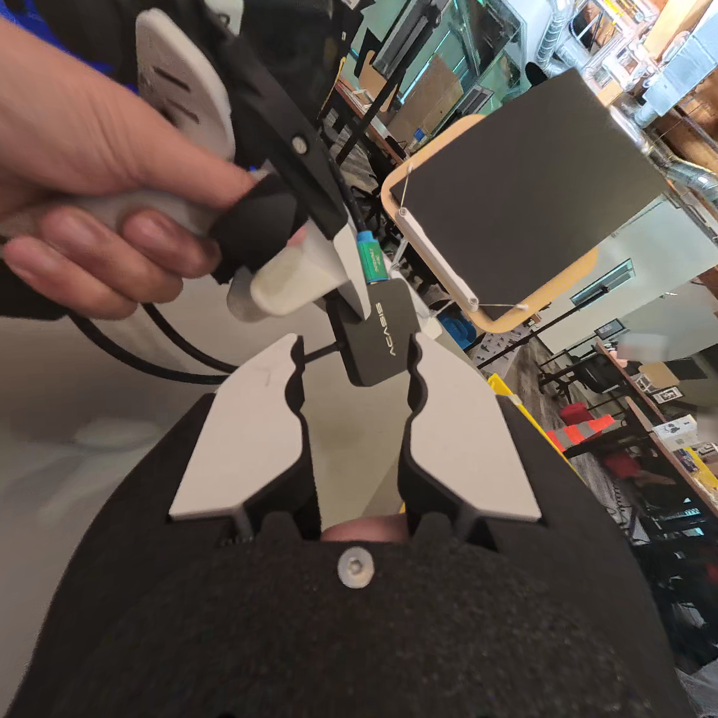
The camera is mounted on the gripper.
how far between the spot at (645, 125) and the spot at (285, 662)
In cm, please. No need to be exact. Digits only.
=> 583
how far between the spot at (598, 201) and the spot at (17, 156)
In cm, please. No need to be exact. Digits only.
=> 70
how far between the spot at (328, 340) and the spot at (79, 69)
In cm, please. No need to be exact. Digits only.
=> 32
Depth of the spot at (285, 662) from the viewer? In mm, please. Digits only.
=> 40
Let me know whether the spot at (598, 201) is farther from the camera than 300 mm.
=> Yes
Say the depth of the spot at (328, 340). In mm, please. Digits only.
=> 400
